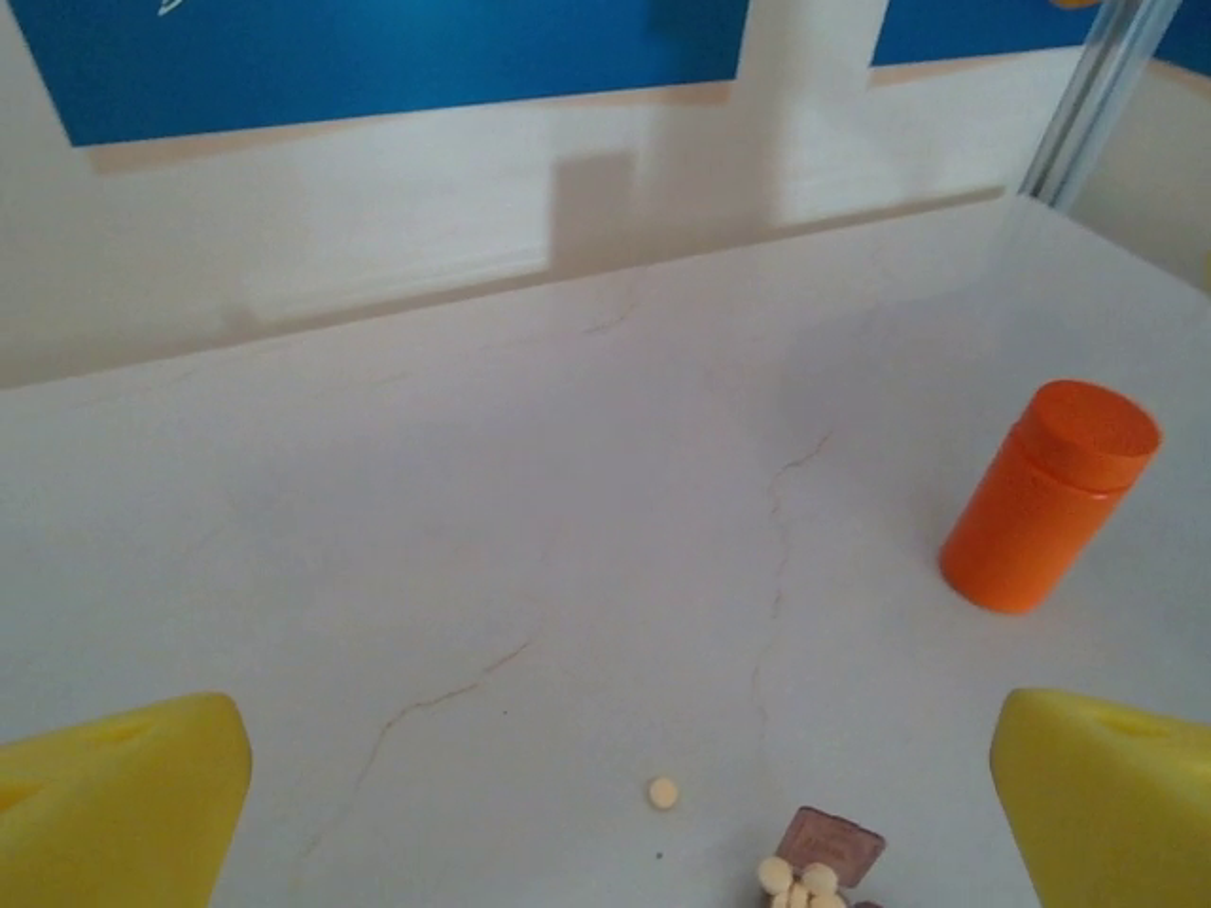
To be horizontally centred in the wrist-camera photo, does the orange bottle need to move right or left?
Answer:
Left
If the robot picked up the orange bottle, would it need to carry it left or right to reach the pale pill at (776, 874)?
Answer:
Left
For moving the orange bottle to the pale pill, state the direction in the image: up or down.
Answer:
Down
